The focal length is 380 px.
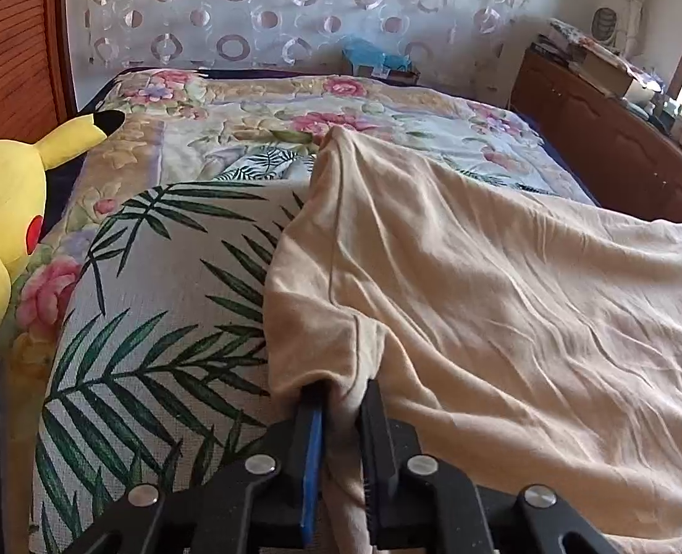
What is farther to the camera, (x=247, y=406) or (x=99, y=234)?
(x=99, y=234)

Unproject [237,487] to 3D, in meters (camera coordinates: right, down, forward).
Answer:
(-0.021, 0.042, 0.066)

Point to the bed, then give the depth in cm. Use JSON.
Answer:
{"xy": [154, 318], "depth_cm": 13.3}

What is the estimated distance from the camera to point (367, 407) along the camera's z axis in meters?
0.097

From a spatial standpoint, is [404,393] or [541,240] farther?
[541,240]

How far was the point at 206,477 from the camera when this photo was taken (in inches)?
3.89

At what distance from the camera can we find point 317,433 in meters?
0.087

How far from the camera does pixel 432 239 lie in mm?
158

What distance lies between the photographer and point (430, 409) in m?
0.113

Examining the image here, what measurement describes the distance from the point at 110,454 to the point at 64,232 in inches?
18.22

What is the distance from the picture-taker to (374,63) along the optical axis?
1.481 meters

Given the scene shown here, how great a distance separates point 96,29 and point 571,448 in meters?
2.005

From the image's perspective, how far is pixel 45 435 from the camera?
92 millimetres

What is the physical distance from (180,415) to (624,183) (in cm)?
164.7

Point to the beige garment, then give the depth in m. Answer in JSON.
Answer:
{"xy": [506, 318], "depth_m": 0.147}

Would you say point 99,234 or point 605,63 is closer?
point 99,234

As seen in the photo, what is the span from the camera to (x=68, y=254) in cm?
39.5

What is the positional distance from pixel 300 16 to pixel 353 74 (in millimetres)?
370

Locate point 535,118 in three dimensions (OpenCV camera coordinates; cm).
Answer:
(98.5, -82.1, 164.5)
